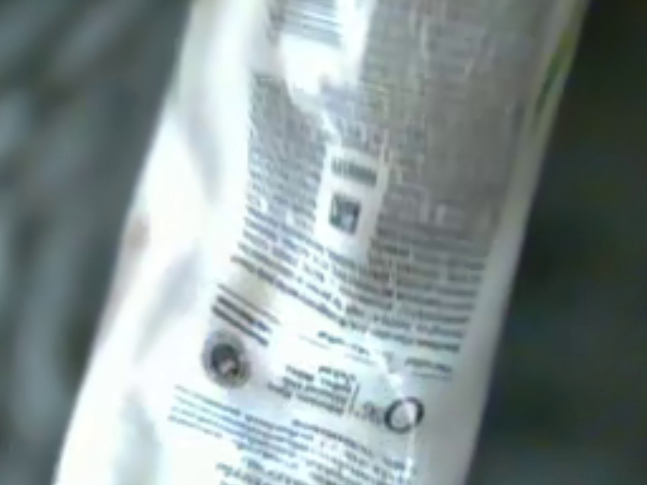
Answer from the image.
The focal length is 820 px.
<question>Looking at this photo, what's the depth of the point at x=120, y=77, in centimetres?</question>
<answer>About 15.5 cm.</answer>
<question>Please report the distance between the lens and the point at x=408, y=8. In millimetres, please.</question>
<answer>The camera is 96 mm from the point at x=408, y=8.</answer>
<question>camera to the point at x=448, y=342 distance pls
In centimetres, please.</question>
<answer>Roughly 10.9 cm.</answer>
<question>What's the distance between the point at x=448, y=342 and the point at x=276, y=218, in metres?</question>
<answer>Just about 0.028 m.</answer>
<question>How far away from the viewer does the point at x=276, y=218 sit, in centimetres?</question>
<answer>It's 11.0 cm away.</answer>
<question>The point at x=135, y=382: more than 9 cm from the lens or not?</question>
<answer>yes</answer>
